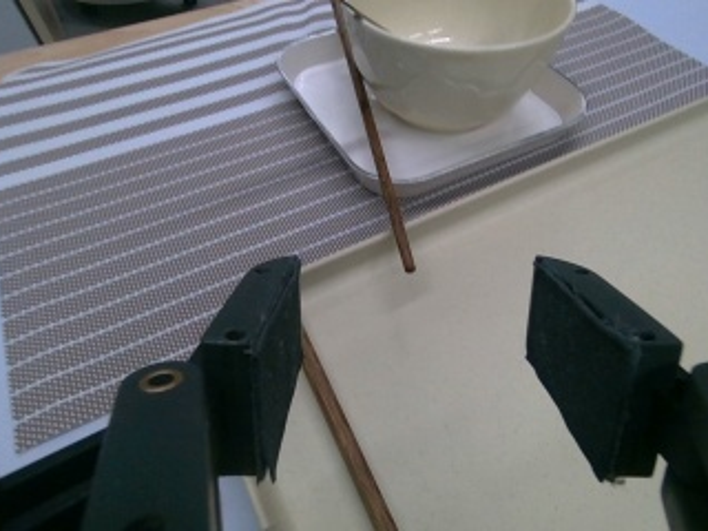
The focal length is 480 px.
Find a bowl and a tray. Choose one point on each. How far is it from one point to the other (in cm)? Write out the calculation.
Bowl: pixel (454, 56), depth ≈ 21.5 cm
Tray: pixel (686, 206), depth ≈ 24.5 cm
Difference in the image plane ≈ 14.0 cm
Depth difference = 24.5 − 21.5 = 3.0 cm
Total distance = √(difference in the image plane² + depth difference²) = √(14.0² + 3.0²) = 14.3 cm
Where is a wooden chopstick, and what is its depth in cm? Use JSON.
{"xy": [366, 485], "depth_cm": 15.8}
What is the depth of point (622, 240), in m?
0.231
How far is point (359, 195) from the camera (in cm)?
25.1
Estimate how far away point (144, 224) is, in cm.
23.8
